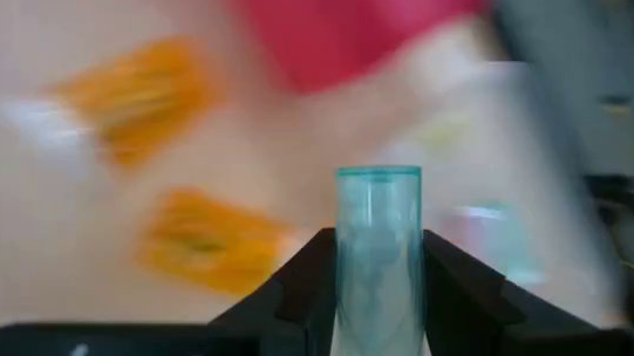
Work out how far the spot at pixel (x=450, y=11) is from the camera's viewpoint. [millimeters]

The camera is 220 millimeters from the spot at pixel (x=450, y=11).

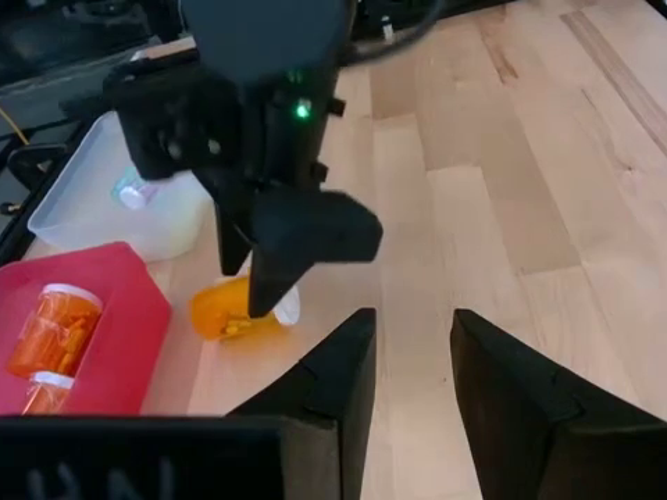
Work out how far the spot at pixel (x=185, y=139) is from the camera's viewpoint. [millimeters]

The camera is 239 millimeters from the spot at pixel (x=185, y=139).

